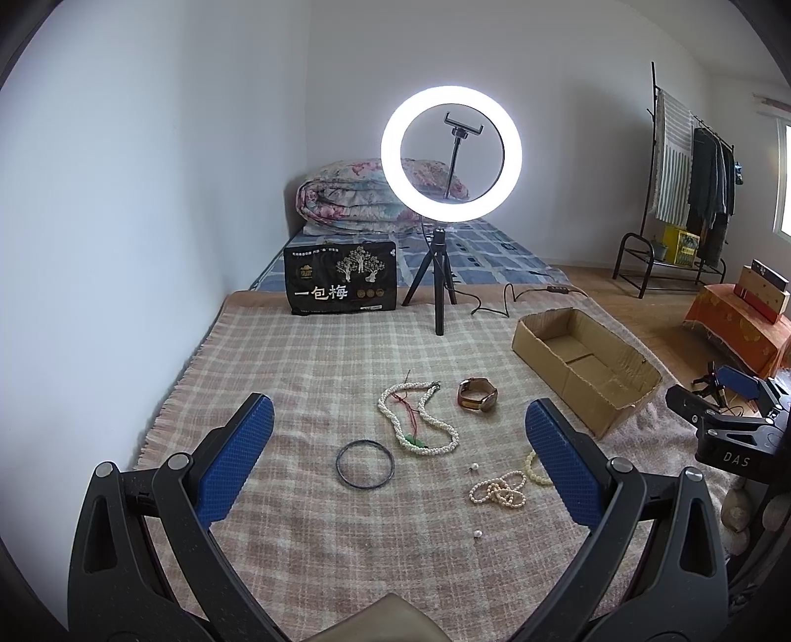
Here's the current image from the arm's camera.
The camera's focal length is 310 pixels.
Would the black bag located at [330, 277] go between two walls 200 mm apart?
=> Yes
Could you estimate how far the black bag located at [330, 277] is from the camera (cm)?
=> 62.0 cm
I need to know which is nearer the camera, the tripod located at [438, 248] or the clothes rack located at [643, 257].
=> The tripod
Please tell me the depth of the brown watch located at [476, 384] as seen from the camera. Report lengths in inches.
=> 17.6 in
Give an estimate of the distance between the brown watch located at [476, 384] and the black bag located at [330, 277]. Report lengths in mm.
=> 360 mm
